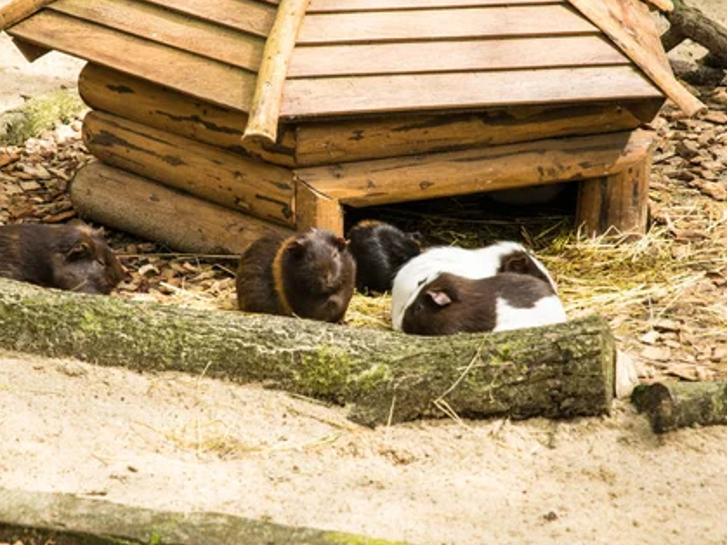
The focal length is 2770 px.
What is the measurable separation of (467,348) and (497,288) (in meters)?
1.92

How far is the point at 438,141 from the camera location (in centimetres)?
1271

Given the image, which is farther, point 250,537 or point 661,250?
point 661,250

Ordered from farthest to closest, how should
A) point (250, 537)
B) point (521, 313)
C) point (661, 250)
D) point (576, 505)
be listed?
point (661, 250), point (521, 313), point (576, 505), point (250, 537)

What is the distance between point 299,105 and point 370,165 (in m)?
0.88

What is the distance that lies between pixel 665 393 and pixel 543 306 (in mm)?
1953

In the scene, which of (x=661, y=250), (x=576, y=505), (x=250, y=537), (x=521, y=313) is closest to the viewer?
(x=250, y=537)

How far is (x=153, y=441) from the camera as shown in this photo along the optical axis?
891 cm

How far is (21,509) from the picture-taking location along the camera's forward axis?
7.17 metres

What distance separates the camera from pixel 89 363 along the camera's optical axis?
987 cm

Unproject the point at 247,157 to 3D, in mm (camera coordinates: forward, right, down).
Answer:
(12734, -534, -530)

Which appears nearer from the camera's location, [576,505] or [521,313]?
[576,505]

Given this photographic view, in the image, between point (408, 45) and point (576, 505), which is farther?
point (408, 45)

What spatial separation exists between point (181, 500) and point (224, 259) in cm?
542

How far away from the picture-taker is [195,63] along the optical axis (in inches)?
490

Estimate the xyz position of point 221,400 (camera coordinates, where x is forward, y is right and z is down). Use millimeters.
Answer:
(9447, -485, 435)

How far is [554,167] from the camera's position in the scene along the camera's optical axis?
13095mm

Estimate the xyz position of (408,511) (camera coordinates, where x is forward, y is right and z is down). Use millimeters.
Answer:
(7868, 128, 677)

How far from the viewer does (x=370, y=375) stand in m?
9.39

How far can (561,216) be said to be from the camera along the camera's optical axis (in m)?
14.5

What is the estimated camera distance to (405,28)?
12.4 metres

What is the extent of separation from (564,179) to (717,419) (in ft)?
14.1

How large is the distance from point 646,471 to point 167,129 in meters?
5.31
